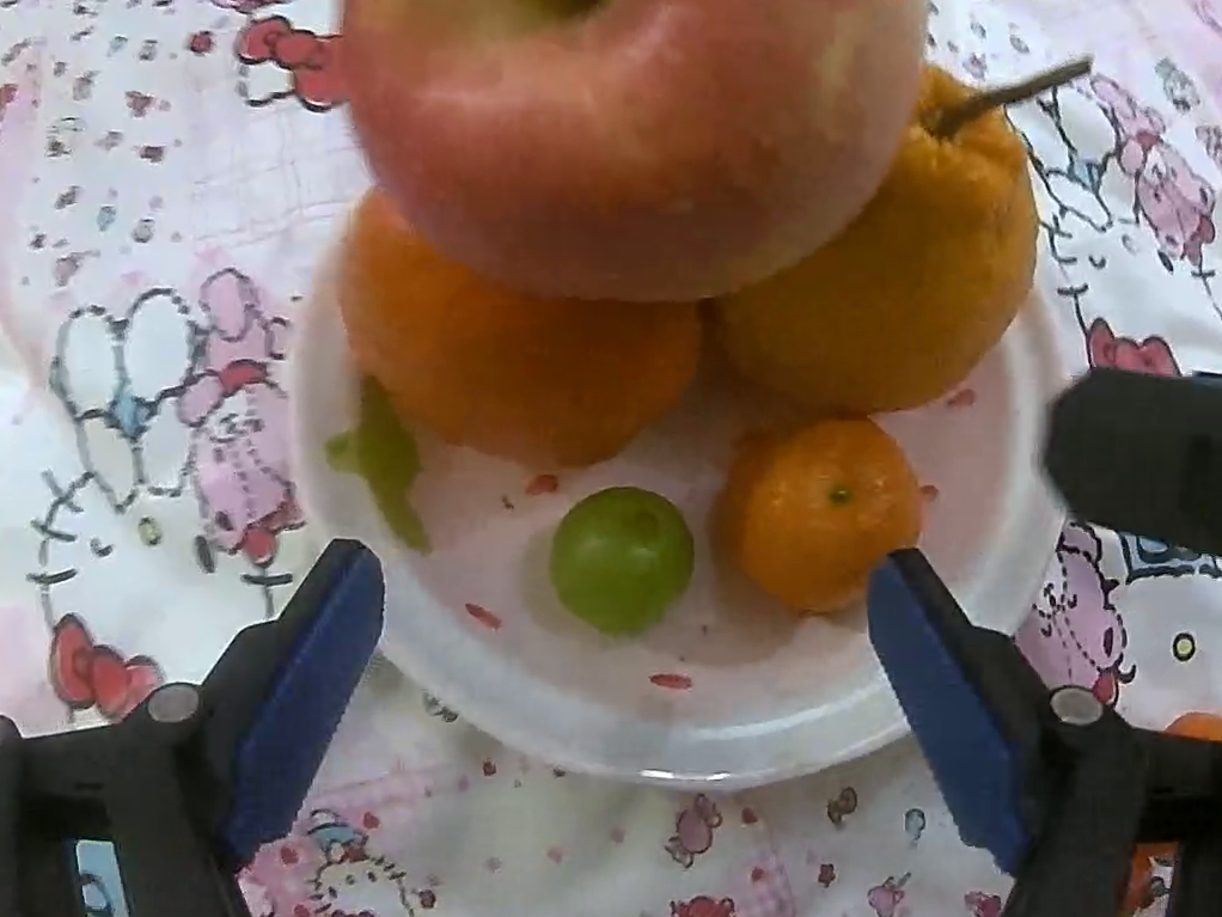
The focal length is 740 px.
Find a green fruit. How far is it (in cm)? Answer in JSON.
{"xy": [621, 544], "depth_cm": 15.1}
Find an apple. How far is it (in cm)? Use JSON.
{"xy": [634, 20], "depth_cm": 7.3}
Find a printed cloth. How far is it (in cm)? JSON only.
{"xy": [103, 188], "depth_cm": 19.7}
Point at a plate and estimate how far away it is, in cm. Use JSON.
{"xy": [740, 690], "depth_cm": 15.5}
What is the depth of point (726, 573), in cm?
17.3
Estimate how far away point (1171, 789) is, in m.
0.053
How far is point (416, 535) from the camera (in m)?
0.164
